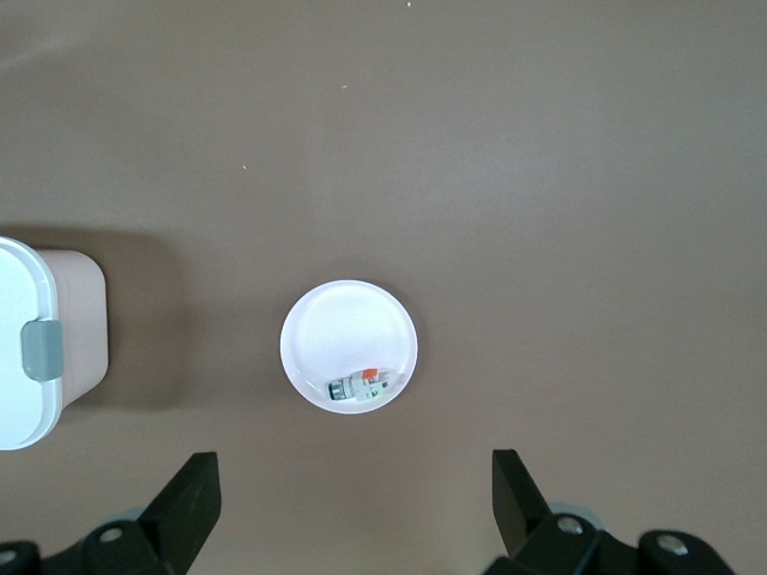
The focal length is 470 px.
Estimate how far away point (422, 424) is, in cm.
65.1
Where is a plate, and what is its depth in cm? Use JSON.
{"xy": [348, 328], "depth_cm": 63.0}
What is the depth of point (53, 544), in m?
0.690
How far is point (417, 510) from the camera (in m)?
0.668
